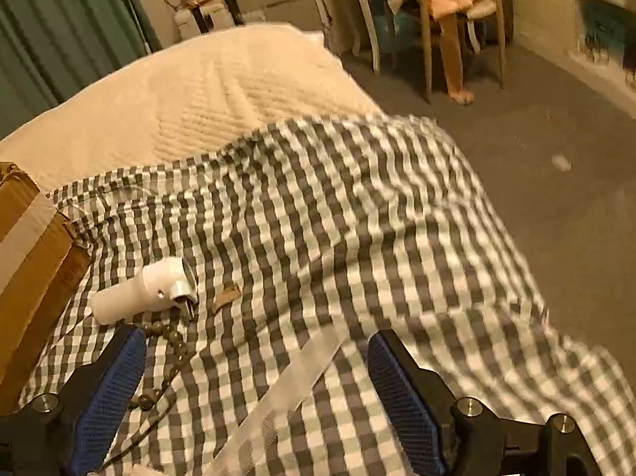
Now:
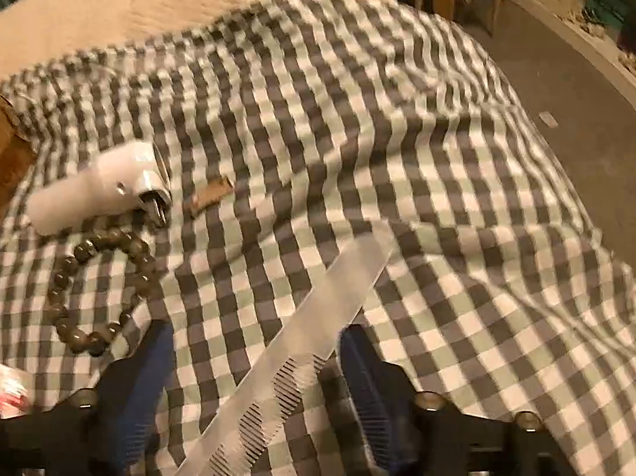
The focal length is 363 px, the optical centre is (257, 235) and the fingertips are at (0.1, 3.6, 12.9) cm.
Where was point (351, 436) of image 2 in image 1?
[307, 459]
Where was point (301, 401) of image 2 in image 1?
[276, 437]
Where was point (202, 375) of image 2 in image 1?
[218, 422]
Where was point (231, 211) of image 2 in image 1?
[239, 310]
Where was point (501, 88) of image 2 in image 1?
[463, 178]
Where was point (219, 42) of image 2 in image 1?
[230, 166]
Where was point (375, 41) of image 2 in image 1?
[347, 162]
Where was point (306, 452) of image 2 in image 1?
[279, 468]
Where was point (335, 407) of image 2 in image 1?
[297, 440]
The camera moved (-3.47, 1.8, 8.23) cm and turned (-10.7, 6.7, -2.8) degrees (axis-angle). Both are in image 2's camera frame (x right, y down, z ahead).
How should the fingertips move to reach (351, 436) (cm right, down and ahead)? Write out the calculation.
In image 1: (307, 459)
Lens distortion: large, but it has little effect on this depth
Corrected for the turn = (307, 459) rotated by (10.7, -6.7, 2.8) degrees = (253, 374)
Shift in x = 253 − 351 = -98 px
Pixels from centre = 253 − 257 = -4 px
Depth = (focal length × move right − pixels from centre × move ahead) ÷ shift = (363 × (-3.47) − (-4) × 8.23) ÷ (-98) = (-1259.61 − (-32.92)) ÷ (-98) = -1226.69 ÷ (-98) = 12.5 cm
Right of the camera ≈ 3.8 cm
Down from the camera ≈ 8.0 cm
From the fingertips = (right, down, depth) − fingertips = (3.8, 8.0, 12.5) − (0.1, 3.6, 12.9) = (3.7, 4.4, -0.4) cm
Between the fingers? no
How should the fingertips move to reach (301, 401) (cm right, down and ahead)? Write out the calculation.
In image 1: (276, 437)
Lens distortion: large, but it has little effect on this depth
Corrected for the turn = (276, 437) rotated by (10.7, -6.7, 2.8) degrees = (226, 356)
Shift in x = 226 − 301 = -75 px
Pixels from centre = 226 − 257 = -31 px
Depth = (focal length × move right − pixels from centre × move ahead) ÷ shift = (363 × (-3.47) − (-31) × 8.23) ÷ (-75) = (-1259.61 − (-255.13)) ÷ (-75) = -1004.48 ÷ (-75) = 13.4 cm
Right of the camera ≈ 1.7 cm
Down from the camera ≈ 6.6 cm
From the fingertips = (right, down, depth) − fingertips = (1.7, 6.6, 13.4) − (0.1, 3.6, 12.9) = (1.6, 3.0, 0.5) cm
Between the fingers? no
